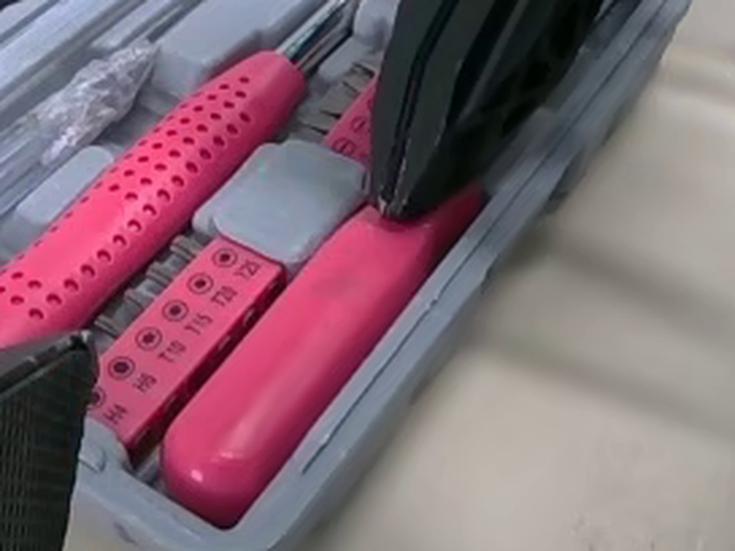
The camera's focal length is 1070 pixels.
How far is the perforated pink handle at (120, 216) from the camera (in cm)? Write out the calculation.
True span ≈ 2.0 cm
Endpoints: (91, 183), (155, 256)
Span in the image = √((155 − 91)² + (256 − 183)²) = 97 px
Distance = focal length × true span / span in the image = 1070 × 2.0 / 97 = 22.1 cm
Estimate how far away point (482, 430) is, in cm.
19.0
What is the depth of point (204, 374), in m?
0.19
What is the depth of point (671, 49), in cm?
25.8
